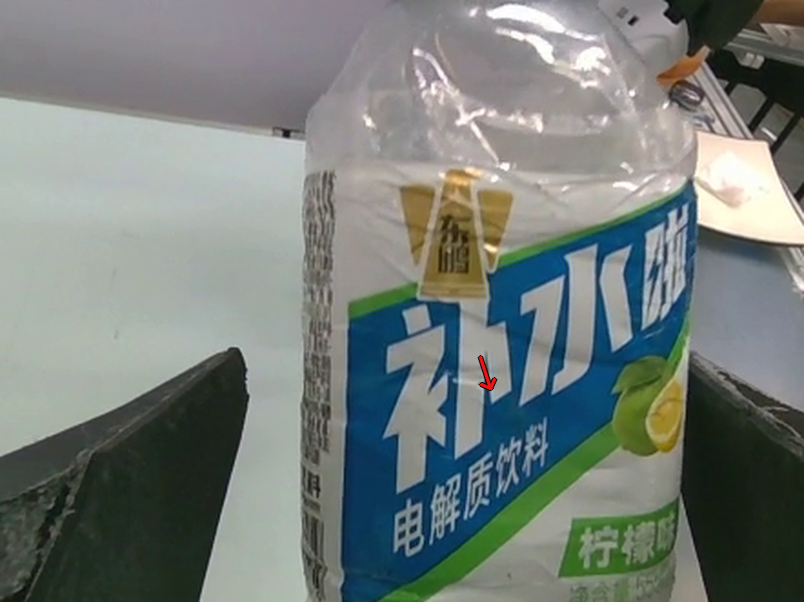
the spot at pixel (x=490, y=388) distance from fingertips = 1.8 inches
